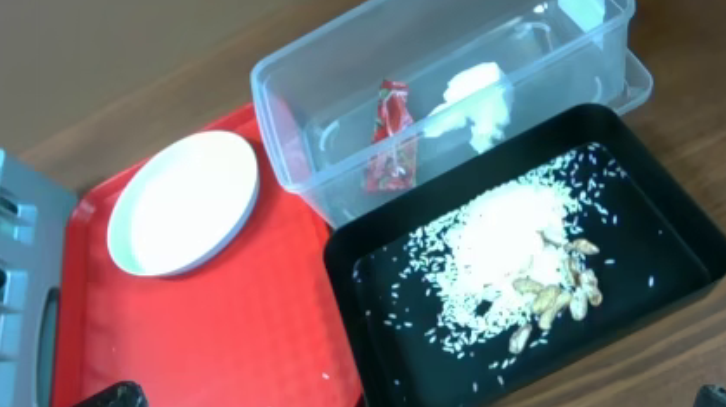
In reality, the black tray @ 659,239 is 182 mm wide.
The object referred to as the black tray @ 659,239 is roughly 269 mm long.
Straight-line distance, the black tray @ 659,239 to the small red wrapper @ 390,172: 215 mm.
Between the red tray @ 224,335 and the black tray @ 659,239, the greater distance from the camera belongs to the red tray.
